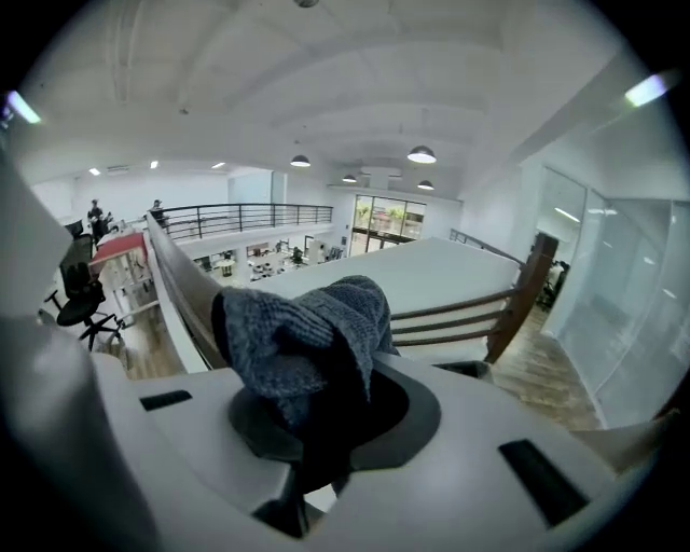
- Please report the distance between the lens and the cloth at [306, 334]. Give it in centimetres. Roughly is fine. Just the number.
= 7
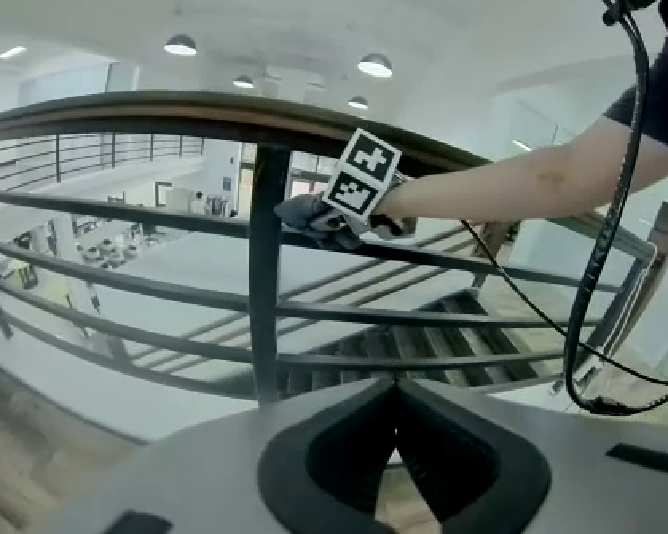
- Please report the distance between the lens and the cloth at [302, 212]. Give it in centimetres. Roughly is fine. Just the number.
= 40
